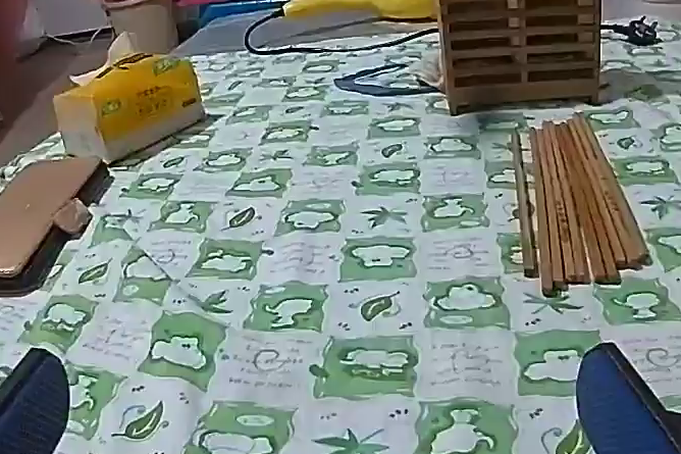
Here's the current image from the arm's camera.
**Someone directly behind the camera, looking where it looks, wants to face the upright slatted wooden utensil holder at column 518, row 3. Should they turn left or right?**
right

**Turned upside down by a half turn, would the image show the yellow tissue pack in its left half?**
no

